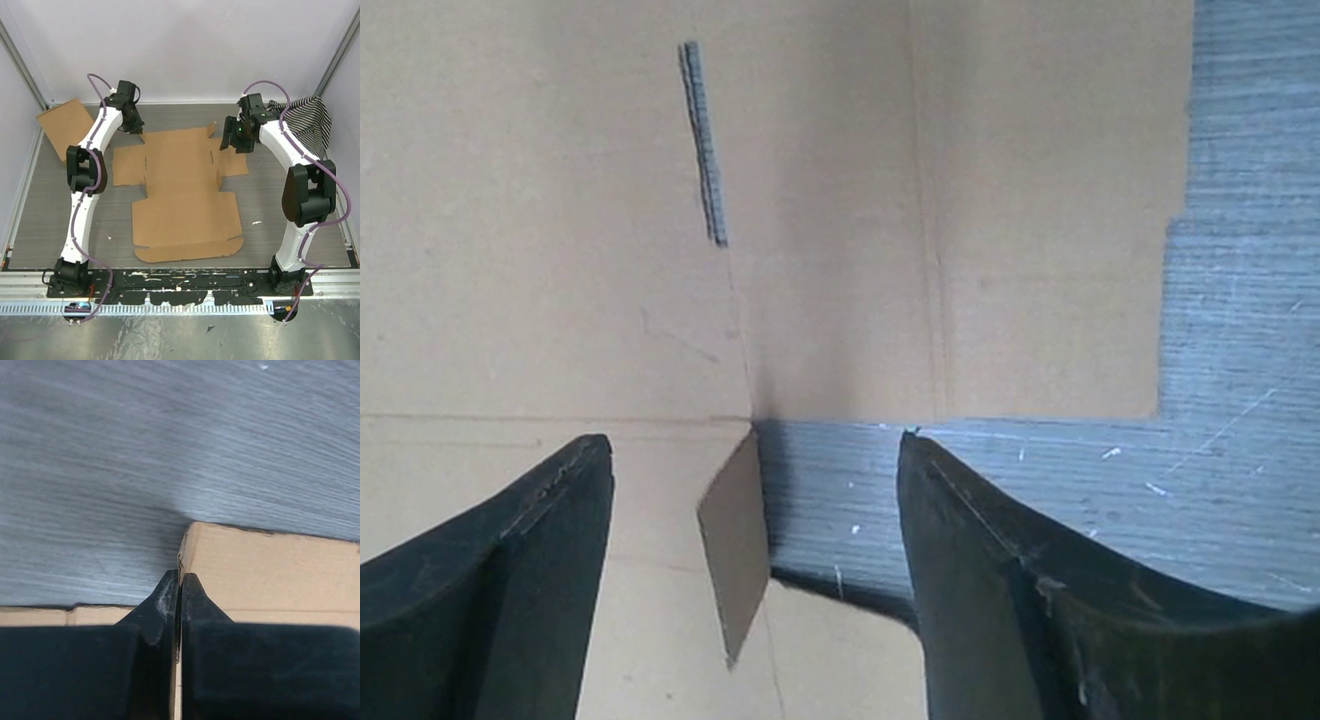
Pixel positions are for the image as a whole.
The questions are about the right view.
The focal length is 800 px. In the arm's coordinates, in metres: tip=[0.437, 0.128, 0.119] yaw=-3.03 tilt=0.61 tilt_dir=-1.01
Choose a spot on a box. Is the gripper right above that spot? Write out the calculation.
Box: at (486, 160)
Spot straight below the gripper: (849, 303)
Gap right in the image ≈ -0.120 m
Gap up in the image ≈ 0.040 m
Image right, in the arm's axes = (cos(yaw), sin(yaw)) = (cos(-3.03), sin(-3.03)) = (-0.994, -0.111)
Image up, in the arm's axes = (-sin(yaw), cos(yaw)) = (0.111, -0.994)
Move = gap right * image right + gap up * image up = -0.120 * (-0.994, -0.111) + 0.040 * (0.111, -0.994) = (0.124, -0.026) m
Target = tip + move = (0.437, 0.128) + (0.124, -0.026) = (0.561, 0.102) m
Length of the move = sqrt(0.124^2 + (-0.026)^2) = 0.127 m
Lined up (within 0.02 m)? 0.127 >= 0.02, so no
